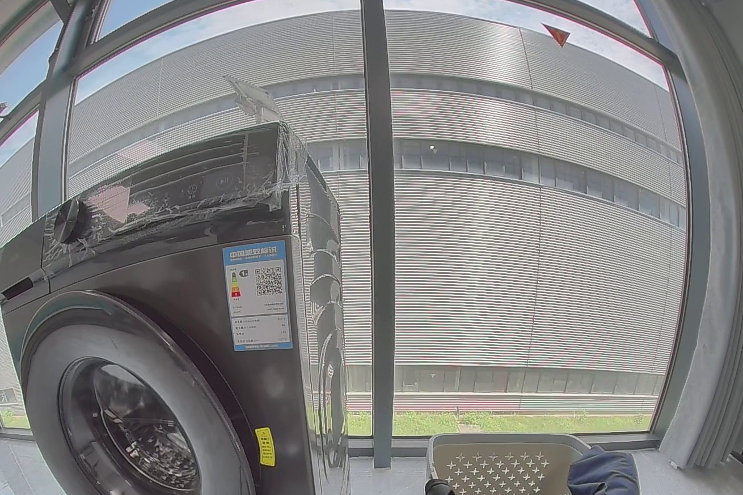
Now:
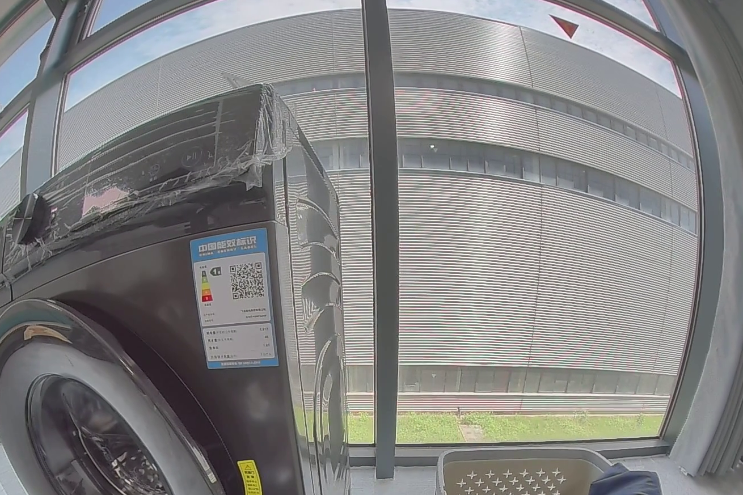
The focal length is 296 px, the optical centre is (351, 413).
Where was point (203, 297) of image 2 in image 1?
[232, 293]
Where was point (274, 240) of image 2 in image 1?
[291, 250]
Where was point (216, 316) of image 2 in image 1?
[243, 308]
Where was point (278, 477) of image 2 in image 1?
[288, 449]
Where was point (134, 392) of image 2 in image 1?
[174, 368]
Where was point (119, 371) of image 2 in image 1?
[160, 350]
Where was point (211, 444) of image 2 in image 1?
[235, 415]
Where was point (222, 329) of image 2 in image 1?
[247, 319]
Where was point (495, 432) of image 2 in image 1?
[488, 425]
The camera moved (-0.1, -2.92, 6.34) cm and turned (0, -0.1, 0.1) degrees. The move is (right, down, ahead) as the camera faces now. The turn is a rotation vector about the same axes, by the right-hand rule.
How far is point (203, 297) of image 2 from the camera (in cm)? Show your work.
In image 1: (232, 293)
Lens distortion: too large to triangulate
Depth by eye ≈ 21.7 cm
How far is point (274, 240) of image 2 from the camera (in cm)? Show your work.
In image 1: (291, 250)
Lens distortion: too large to triangulate
Depth by eye ≈ 19.9 cm
